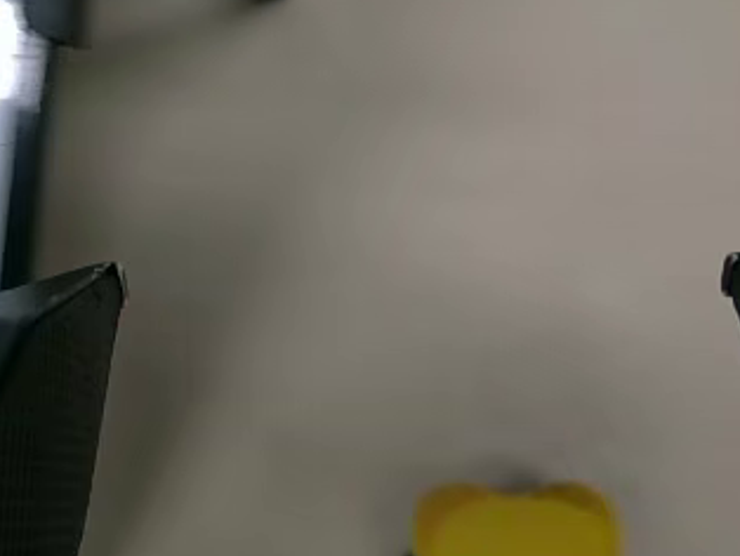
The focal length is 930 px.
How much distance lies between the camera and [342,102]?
194mm

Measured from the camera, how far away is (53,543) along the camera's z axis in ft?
0.265

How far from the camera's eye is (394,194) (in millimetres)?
194

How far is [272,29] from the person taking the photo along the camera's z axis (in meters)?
0.193

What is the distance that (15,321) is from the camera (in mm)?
76
